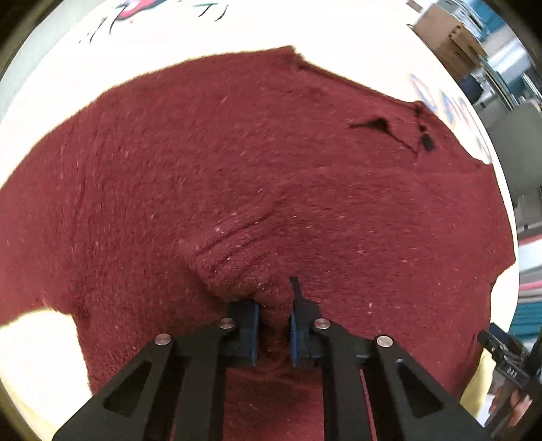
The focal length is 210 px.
Compared with pixel (133, 158), is pixel (290, 96) closer to the camera? Write 1 for yes and 0 for no.
Answer: 0
Determine the distance from pixel (451, 259) to pixel (440, 328). Tell me briefly.
Answer: Close to 0.068 m.
Which is farther out, pixel (332, 281) or pixel (451, 259)? Answer in a sentence.
Answer: Pixel (451, 259) lies farther out.
What's the length of the vector from pixel (225, 282) to pixel (362, 280)? Answer in a sentence.
Answer: I'd say 0.089 m.
Give me the direct distance from pixel (332, 281) to pixel (290, 96). Tell me briefly.
Answer: Approximately 0.139 m.
camera to pixel (440, 328) distance pls
Tell me briefly.
Answer: Roughly 0.139 m from the viewpoint.
